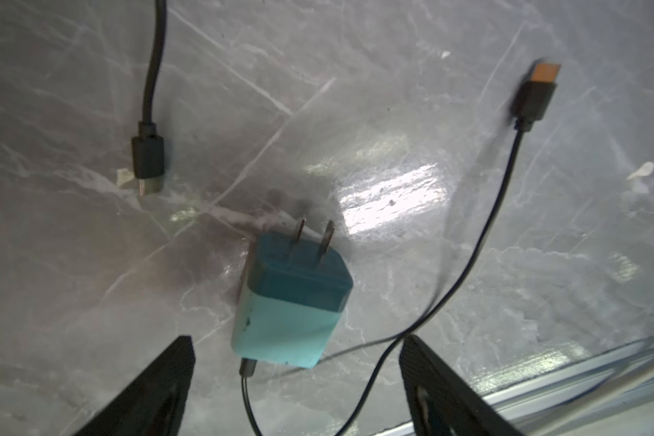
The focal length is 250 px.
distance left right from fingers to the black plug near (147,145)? left by 0.054 m
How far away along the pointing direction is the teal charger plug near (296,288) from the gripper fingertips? about 0.010 m
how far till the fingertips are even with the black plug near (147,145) about 0.027 m
